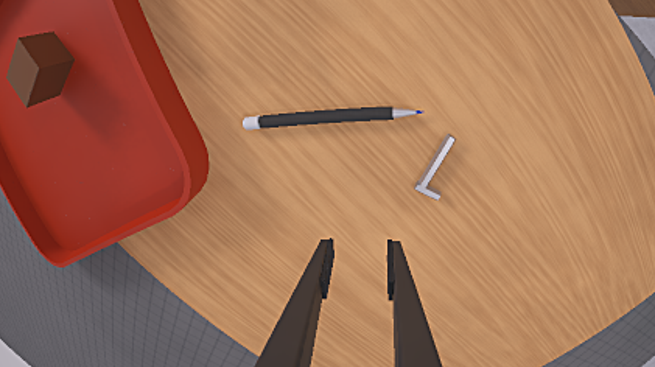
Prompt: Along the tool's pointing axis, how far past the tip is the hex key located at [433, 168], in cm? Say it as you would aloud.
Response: Ten centimetres.

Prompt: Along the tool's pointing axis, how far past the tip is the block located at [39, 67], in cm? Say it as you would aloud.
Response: Seven centimetres.

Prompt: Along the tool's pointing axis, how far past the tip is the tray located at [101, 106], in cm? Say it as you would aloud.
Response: Eleven centimetres.

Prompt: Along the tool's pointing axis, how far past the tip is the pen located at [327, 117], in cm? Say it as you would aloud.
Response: Ten centimetres.

